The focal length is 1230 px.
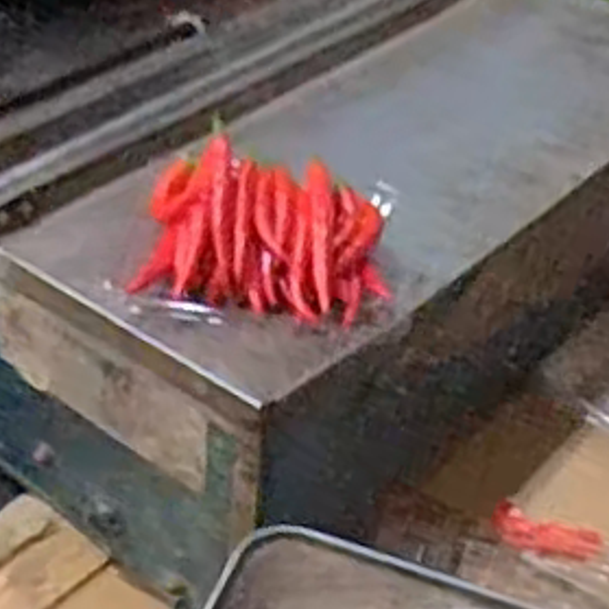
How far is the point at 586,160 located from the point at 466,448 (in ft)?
0.56

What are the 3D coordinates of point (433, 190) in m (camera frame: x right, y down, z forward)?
(0.068, -0.060, 0.650)

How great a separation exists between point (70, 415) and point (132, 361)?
0.08 meters

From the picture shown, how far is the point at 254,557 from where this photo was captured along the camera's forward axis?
0.49m

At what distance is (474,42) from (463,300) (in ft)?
0.74

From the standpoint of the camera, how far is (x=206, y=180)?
0.56 meters

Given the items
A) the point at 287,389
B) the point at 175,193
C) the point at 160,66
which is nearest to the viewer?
the point at 287,389

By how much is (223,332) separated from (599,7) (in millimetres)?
441

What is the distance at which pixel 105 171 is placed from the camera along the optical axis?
61.7 cm

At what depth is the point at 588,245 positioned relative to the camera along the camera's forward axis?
2.354 feet

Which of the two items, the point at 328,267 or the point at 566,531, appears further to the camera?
the point at 566,531

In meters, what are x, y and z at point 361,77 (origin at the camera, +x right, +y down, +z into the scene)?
(0.033, -0.132, 0.723)

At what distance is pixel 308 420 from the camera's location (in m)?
0.53

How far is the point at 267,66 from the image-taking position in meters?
0.73

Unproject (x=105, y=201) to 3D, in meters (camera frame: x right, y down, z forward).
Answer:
(-0.095, -0.049, 0.589)

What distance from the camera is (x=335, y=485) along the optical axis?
57.8cm

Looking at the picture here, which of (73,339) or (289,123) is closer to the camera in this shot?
(73,339)

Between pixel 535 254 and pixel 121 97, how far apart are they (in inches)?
9.70

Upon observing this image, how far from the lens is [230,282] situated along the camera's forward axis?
21.51 inches

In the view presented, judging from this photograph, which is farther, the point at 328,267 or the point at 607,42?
the point at 607,42

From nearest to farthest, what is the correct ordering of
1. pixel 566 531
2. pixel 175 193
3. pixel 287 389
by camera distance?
pixel 287 389, pixel 175 193, pixel 566 531

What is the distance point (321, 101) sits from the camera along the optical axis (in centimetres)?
69.6

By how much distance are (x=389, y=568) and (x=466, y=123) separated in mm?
295
